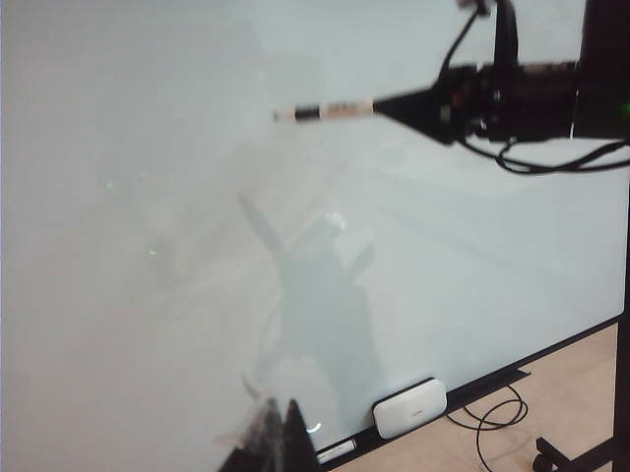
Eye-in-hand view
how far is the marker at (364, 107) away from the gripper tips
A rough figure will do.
Approximately 36cm.
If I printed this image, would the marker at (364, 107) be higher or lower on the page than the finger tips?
Higher.
